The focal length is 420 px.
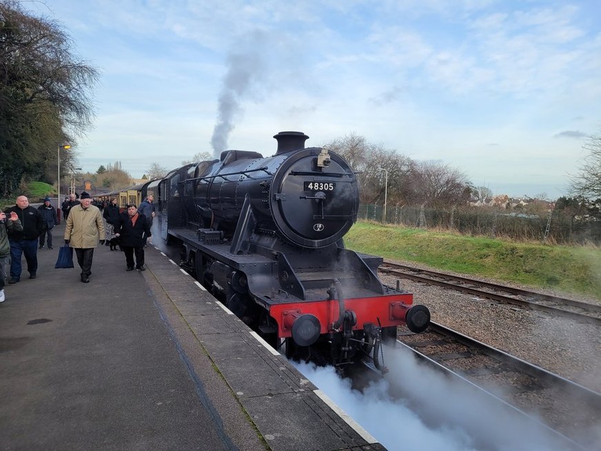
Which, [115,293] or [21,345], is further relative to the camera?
[115,293]

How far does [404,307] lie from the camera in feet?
15.7

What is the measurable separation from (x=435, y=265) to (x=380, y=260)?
369 inches

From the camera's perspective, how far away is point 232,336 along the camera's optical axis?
4418mm

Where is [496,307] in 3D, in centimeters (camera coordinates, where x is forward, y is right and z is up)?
(809, 379, -158)

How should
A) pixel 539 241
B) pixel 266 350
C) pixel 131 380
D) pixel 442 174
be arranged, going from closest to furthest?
pixel 131 380 → pixel 266 350 → pixel 539 241 → pixel 442 174

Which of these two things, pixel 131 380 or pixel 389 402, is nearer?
pixel 131 380

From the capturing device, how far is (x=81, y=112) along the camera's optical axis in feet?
62.5

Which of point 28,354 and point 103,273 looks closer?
point 28,354

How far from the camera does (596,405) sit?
166 inches

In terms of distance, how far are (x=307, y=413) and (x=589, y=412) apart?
3170 mm

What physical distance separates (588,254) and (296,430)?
1165 cm

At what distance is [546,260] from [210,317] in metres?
10.4

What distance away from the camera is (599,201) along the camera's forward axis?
35.0 ft

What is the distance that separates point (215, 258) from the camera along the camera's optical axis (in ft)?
21.5

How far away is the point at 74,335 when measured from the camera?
4.46 meters

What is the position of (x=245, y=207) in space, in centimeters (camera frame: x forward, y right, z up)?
(594, -78, 25)

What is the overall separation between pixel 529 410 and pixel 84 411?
410 centimetres

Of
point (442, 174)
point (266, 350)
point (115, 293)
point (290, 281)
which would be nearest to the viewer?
point (266, 350)

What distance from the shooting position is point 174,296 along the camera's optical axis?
6.12 m

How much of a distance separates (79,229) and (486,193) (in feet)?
130

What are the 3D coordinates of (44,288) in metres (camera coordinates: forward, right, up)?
(6.68, -4.09, -1.01)

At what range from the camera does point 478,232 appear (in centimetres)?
1759
